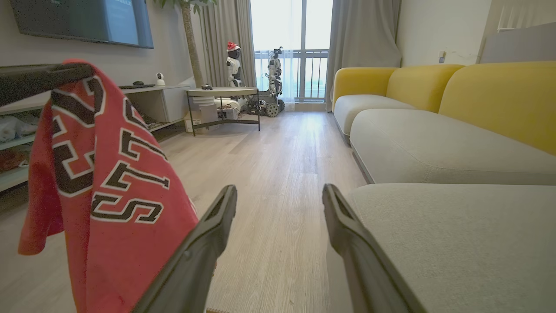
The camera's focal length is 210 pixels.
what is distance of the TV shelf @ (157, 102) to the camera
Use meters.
Along the camera's viewing axis, the TV shelf @ (157, 102) is 2.07 m out.

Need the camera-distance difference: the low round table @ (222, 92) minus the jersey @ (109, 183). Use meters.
Taking the jersey @ (109, 183) as the reference, the low round table @ (222, 92) is farther away by 2.07 m.

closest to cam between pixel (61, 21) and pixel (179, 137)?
Depth-wise, of pixel (61, 21) and pixel (179, 137), the nearer is pixel (61, 21).

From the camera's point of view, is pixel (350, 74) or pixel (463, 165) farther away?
As for pixel (463, 165) and pixel (350, 74), the farther away is pixel (350, 74).

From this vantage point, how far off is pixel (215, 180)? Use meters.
The camera sees pixel (215, 180) at a depth of 1.35 m.

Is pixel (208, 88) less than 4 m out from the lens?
Yes.

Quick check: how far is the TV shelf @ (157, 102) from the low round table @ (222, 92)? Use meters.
A string stretched from the TV shelf @ (157, 102) to the low round table @ (222, 92) would measure 0.63 m.

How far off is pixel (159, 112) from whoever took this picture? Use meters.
From the lens, pixel (159, 112) is about 2.10 m away.

